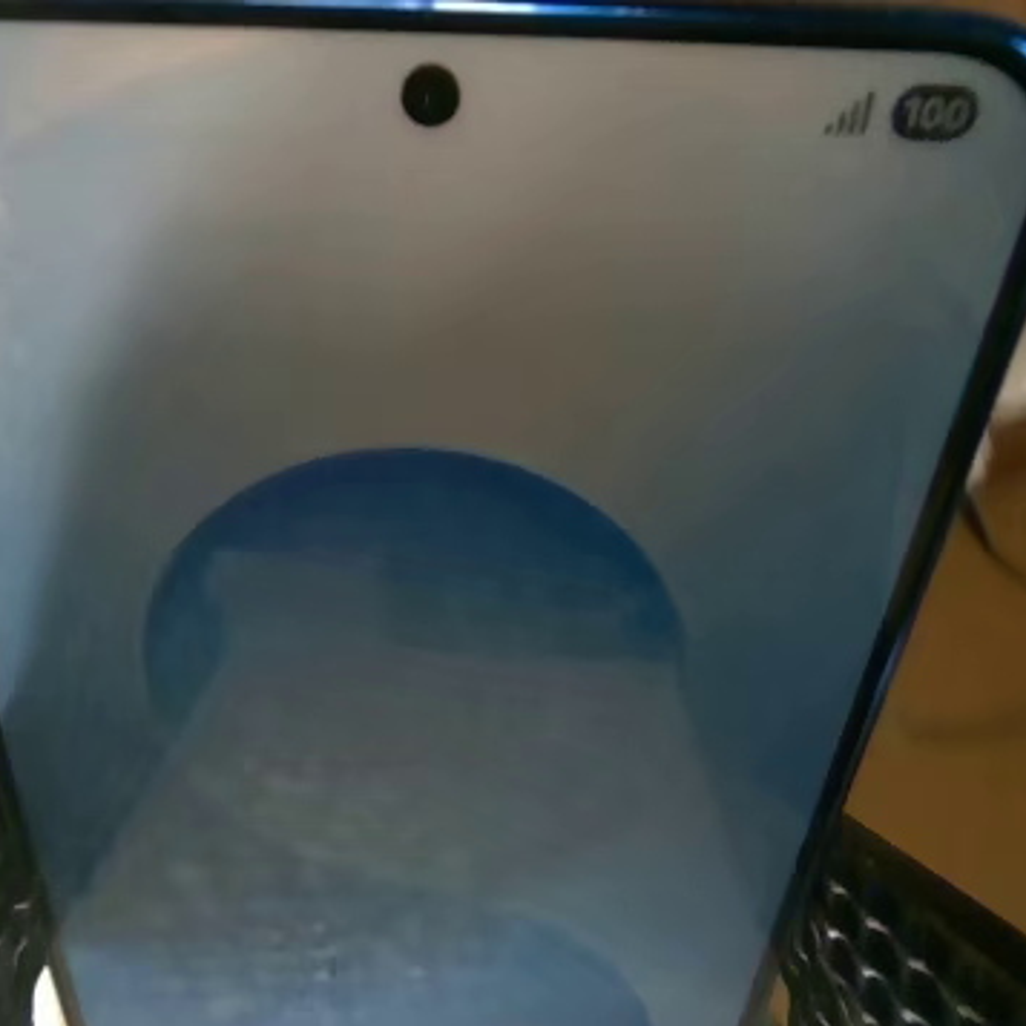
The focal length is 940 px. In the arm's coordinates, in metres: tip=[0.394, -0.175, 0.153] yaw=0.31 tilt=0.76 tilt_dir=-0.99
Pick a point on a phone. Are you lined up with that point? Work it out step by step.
Phone: at (438, 329)
Going straight down, the gripper lands at: (421, 851)
Gap right in the image ~ 0.008 m
Gap up in the image ~ 0.049 m
Image right, in the arm's axes = (cos(yaw), sin(yaw)) = (cos(0.31), sin(0.31)) = (0.952, 0.305)
Image up, in the arm's axes = (-sin(yaw), cos(yaw)) = (-0.305, 0.952)
Move = gap right * image right + gap up * image up = 0.008 * (0.952, 0.305) + 0.049 * (-0.305, 0.952) = (-0.007, 0.049) m
Target = tip + move = (0.394, -0.175) + (-0.007, 0.049) = (0.387, -0.126) m
Length of the move = sqrt((-0.007)**2 + 0.049**2) = 0.049 m
Lined up (within 0.02 m)? 0.049 >= 0.02, so no
